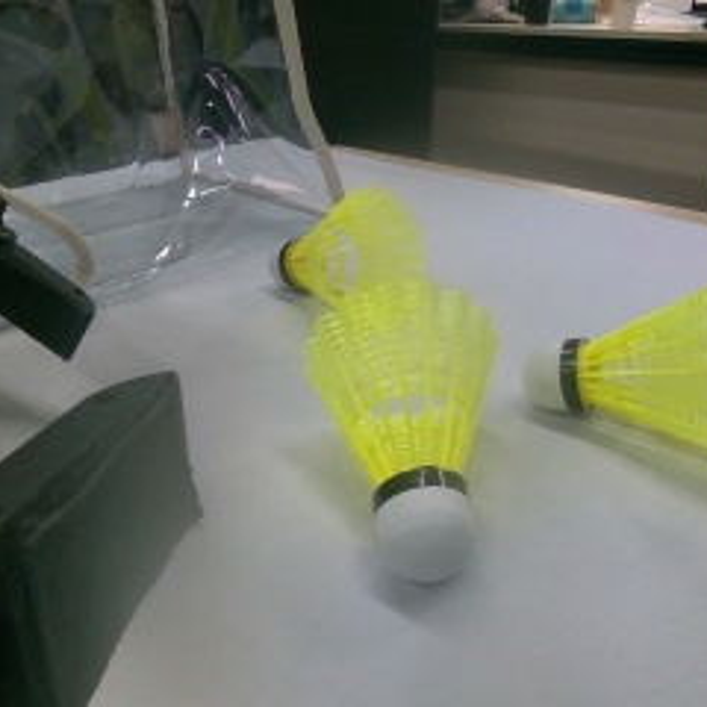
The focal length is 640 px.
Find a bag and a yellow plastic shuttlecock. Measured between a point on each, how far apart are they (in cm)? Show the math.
Bag: pixel (113, 110), depth ≈ 33.2 cm
Yellow plastic shuttlecock: pixel (402, 346), depth ≈ 19.0 cm
Gap across the image ≈ 20.0 cm
Depth gap = 33.2 − 19.0 = 14.2 cm
Total distance = √(gap across the image² + depth gap²) = √(20.0² + 14.2²) = 24.5 cm
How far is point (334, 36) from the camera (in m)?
1.131
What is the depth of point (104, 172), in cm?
34.3
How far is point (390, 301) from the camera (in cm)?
19.3
